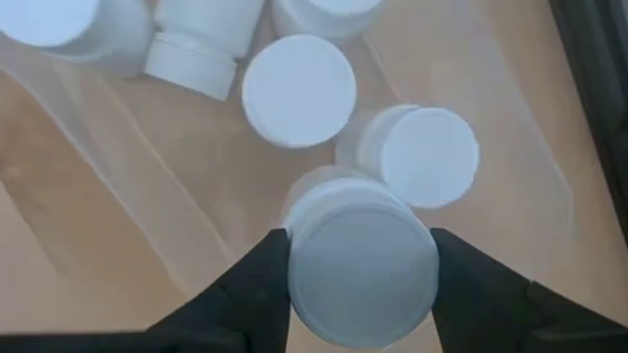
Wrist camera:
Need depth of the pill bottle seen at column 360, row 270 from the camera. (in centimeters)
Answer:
Close to 9.2 centimeters.
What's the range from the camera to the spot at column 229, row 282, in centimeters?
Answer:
7.4 centimeters, roughly.
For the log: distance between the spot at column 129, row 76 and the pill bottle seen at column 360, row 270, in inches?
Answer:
Straight line: 5.9 inches.
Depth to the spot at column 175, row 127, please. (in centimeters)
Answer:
Depth: 20.4 centimeters.
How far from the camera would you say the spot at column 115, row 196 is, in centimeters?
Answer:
Depth: 20.4 centimeters.
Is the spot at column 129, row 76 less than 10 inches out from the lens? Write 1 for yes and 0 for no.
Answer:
1
